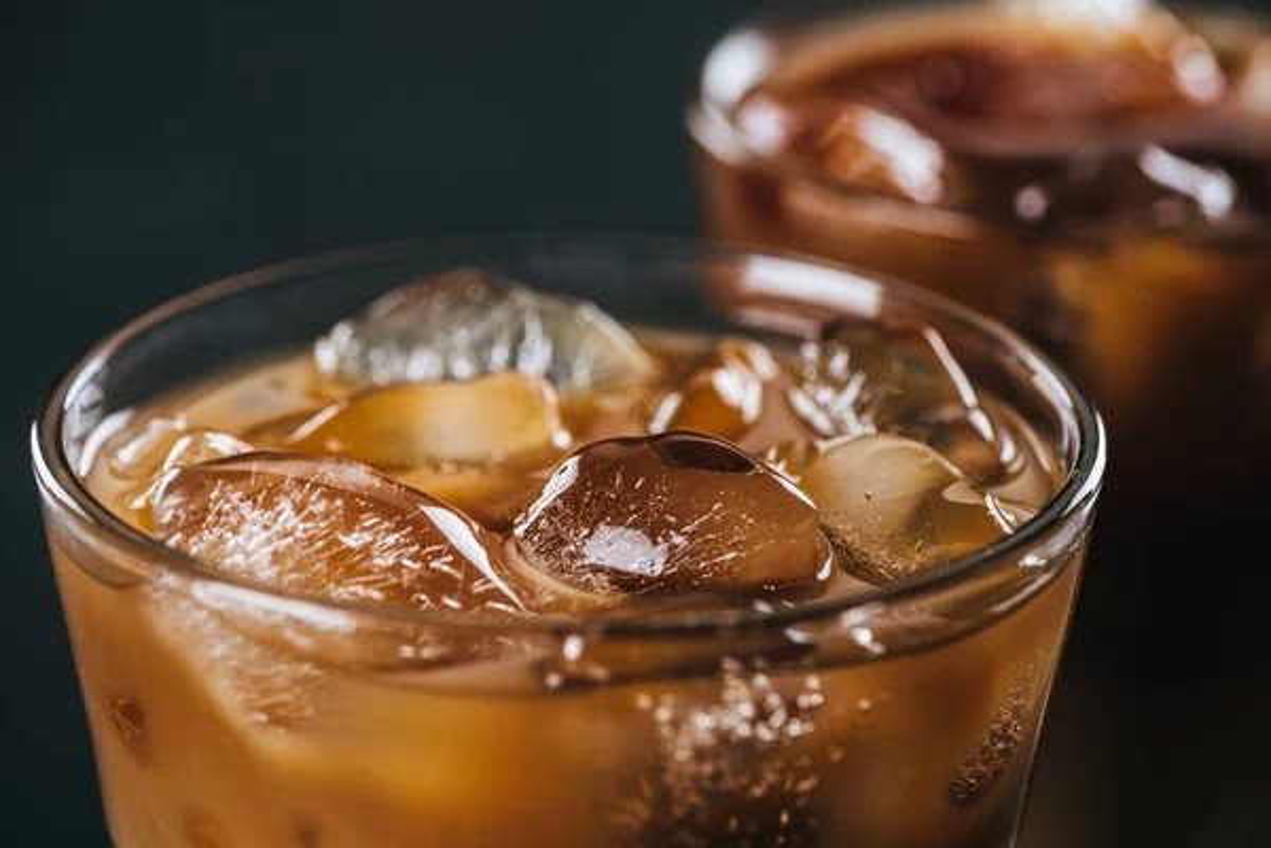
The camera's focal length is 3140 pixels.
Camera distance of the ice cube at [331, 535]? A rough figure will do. approximately 0.24m
